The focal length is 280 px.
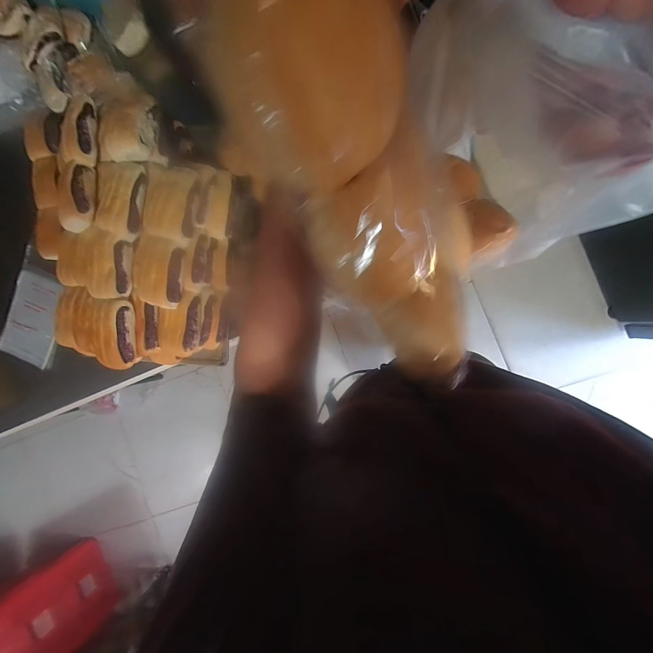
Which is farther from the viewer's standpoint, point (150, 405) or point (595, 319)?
point (150, 405)

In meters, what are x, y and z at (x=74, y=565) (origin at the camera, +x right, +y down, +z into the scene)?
(-1.001, 0.950, 1.113)

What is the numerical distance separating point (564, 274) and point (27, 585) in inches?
89.65

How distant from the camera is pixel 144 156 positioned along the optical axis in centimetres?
42.7

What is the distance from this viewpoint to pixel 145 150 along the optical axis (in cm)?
42.3

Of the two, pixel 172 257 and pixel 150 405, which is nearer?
pixel 172 257

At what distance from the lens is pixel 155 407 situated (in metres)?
1.297

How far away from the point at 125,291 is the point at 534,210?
504 millimetres

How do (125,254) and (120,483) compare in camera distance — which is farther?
(120,483)

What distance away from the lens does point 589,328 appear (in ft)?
3.378

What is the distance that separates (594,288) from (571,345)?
0.220 metres

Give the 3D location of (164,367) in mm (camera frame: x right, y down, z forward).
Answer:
(-331, 84, 570)

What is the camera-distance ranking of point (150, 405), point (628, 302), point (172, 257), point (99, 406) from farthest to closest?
point (150, 405) → point (99, 406) → point (628, 302) → point (172, 257)

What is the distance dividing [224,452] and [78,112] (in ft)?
1.773

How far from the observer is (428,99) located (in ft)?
0.470

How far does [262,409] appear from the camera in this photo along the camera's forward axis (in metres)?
0.243

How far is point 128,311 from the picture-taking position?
426 mm

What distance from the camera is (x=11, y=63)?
0.506m

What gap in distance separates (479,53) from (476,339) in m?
1.126

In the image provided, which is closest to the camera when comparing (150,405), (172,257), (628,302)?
(172,257)

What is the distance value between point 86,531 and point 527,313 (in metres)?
2.065

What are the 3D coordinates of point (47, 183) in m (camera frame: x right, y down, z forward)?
(-0.530, -0.272, 0.532)

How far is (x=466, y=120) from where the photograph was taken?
0.473 feet
